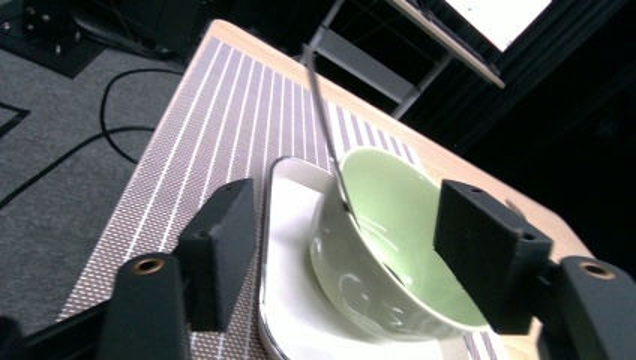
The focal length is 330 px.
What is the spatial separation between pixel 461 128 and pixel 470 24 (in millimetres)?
955

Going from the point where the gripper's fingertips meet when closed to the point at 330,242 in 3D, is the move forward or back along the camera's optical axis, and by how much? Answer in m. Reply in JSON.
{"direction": "forward", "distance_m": 0.052}

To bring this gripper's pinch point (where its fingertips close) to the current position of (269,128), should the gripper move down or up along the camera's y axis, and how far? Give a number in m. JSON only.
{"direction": "up", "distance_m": 0.055}

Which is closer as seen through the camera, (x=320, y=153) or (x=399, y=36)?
(x=320, y=153)

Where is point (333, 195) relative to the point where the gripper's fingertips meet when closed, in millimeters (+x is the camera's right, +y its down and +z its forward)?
(-2, 0, 52)

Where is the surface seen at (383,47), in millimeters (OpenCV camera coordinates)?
(426, -871, 2125)

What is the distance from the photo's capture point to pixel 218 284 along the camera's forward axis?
0.068m

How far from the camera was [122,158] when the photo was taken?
1006 millimetres

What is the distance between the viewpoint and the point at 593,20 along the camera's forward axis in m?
2.140

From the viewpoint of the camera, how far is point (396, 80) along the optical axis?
210.5cm

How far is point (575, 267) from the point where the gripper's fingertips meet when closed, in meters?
0.066

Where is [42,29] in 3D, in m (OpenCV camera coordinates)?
(-0.927, -0.509, 1.090)

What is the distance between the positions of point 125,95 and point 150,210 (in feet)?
4.038

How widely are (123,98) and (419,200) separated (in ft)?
4.120

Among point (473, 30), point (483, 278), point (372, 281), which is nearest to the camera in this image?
point (483, 278)

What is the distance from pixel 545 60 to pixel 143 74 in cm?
256.2

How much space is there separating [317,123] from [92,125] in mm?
984

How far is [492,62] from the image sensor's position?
2181mm

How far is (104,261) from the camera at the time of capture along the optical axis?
0.147 meters

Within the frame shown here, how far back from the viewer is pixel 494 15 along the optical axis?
1834 millimetres

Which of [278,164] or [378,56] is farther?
[378,56]

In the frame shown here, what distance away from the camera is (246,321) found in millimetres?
165

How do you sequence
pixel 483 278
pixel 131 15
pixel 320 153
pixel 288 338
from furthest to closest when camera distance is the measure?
pixel 131 15 → pixel 320 153 → pixel 288 338 → pixel 483 278

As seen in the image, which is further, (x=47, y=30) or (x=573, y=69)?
(x=573, y=69)

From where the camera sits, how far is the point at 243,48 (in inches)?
14.82

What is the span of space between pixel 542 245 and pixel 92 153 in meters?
1.145

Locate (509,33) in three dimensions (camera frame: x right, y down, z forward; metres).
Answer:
(1.127, -0.865, 1.904)
